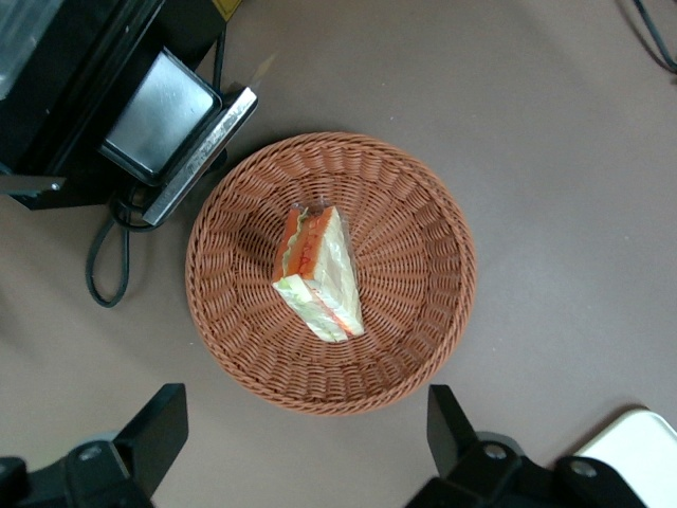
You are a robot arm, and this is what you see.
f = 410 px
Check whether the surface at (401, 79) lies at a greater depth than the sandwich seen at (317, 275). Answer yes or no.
Yes

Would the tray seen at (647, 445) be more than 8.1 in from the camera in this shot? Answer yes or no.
Yes

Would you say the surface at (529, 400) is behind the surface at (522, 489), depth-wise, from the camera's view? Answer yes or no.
Yes

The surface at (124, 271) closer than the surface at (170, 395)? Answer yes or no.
No

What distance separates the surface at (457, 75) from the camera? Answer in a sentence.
It's about 16.9 in away.

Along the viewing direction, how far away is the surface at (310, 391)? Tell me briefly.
Close to 17.7 in.

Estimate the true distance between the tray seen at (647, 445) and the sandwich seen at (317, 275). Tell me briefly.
Straight line: 19.2 in.

